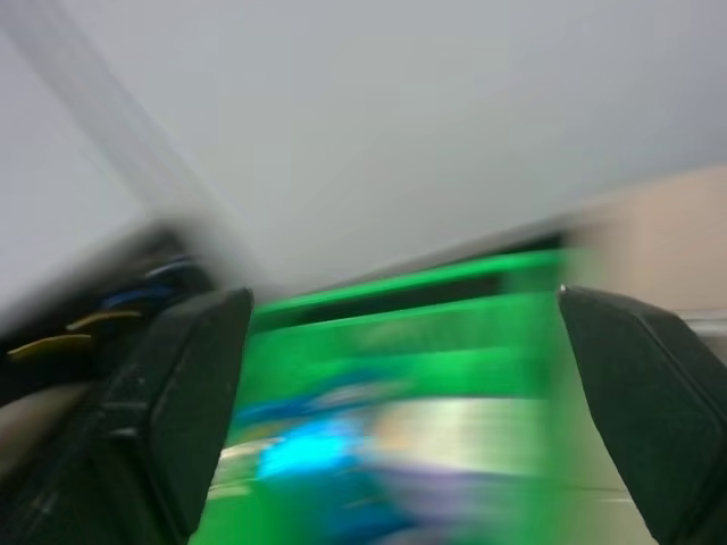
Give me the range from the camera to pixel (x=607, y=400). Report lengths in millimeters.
82 millimeters.
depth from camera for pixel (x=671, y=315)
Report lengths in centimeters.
7.5 centimeters.
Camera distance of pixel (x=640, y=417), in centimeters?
7.2 centimeters.
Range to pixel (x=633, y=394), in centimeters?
7.3 centimeters.
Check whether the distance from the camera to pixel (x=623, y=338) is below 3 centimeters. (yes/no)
No.
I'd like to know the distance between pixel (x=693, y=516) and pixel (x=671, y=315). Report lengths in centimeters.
3.1 centimeters.
